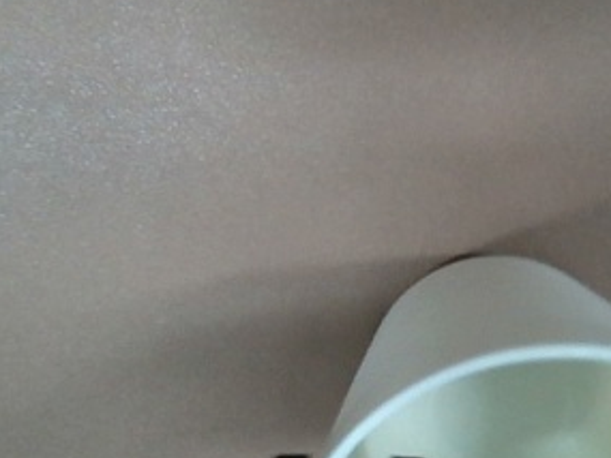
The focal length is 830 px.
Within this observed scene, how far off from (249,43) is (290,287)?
0.06 metres

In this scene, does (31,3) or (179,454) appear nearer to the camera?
(31,3)

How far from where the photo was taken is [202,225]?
0.626 feet

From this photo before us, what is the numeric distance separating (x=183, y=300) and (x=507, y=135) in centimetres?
8.3

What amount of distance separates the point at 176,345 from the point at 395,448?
57mm

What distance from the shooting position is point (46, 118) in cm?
18.9

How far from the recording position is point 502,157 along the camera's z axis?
181mm

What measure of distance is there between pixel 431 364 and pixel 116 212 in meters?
0.10

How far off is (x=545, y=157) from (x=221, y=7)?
7.7 centimetres

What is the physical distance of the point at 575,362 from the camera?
0.18m

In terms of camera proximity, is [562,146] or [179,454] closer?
[562,146]

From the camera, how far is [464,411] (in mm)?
193

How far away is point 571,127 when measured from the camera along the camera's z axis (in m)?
0.18

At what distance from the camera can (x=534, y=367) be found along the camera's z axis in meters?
0.19

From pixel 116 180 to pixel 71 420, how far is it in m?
0.06

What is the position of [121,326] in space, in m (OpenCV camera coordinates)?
(-0.042, 0.023, 0.199)

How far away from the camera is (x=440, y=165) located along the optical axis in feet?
0.60

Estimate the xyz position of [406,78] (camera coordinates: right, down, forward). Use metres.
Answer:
(0.022, -0.033, 0.179)

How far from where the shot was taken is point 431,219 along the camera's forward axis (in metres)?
0.19

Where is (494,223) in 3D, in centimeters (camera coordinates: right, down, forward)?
(4.3, -0.1, 18.4)
